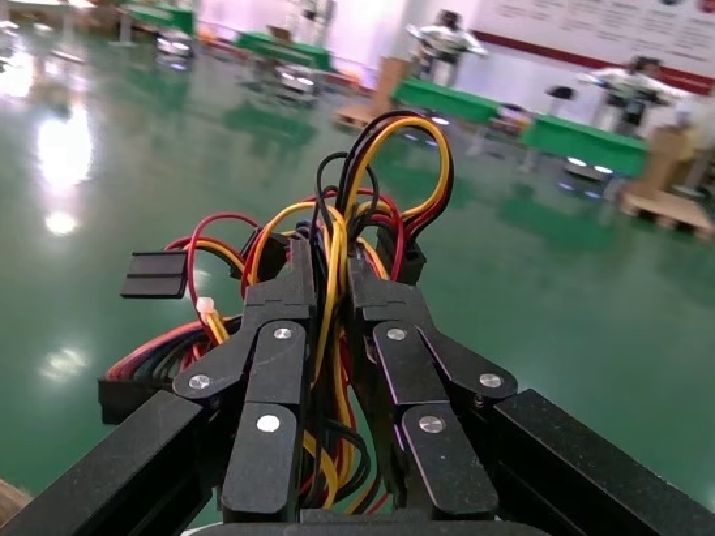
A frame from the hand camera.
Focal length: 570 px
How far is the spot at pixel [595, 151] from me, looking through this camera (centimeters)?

roughly 557.2 cm

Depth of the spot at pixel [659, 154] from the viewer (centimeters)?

roughly 551.7 cm

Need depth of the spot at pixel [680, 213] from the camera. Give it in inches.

roughly 209.4 in

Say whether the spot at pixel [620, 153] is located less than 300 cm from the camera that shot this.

no

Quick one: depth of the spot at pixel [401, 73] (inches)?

roughly 247.0 in

